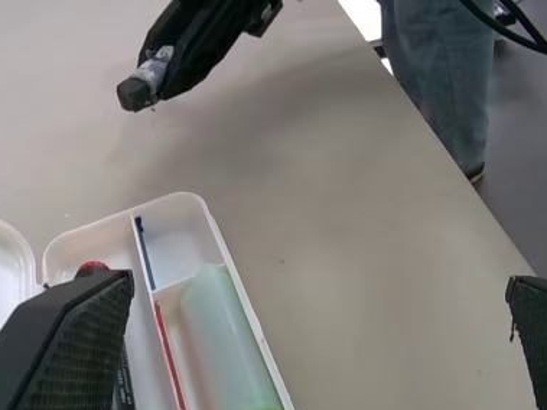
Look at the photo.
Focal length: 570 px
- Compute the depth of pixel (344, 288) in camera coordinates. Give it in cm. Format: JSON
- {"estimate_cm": 25.6}
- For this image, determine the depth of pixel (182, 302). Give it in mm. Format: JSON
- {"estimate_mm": 254}
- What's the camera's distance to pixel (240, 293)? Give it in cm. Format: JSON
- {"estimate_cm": 24.7}
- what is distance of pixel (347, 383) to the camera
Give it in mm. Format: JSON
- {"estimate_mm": 220}
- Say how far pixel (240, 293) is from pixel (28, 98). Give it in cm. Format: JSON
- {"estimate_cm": 29.9}
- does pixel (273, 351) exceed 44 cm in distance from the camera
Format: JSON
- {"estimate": false}
